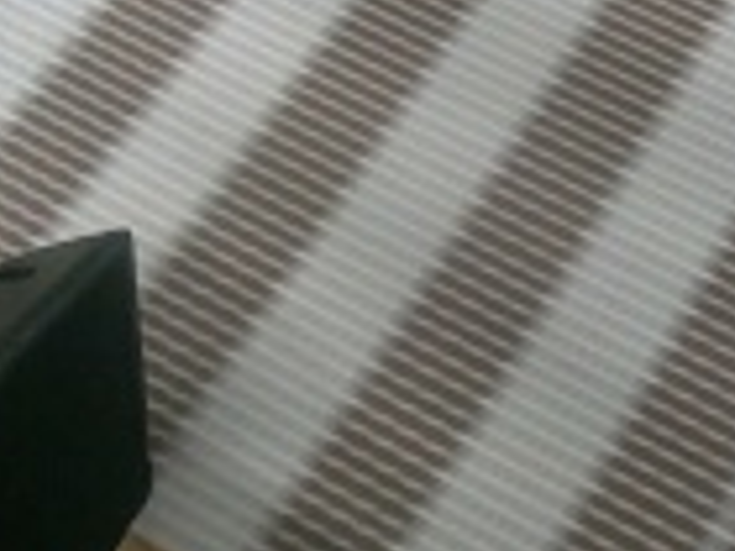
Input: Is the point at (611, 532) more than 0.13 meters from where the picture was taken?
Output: no
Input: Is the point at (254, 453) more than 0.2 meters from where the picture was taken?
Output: no
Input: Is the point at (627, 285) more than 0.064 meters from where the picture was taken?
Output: yes
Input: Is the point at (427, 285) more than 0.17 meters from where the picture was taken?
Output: no
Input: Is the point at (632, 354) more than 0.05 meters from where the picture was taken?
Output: yes
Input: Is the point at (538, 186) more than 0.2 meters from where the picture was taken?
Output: no
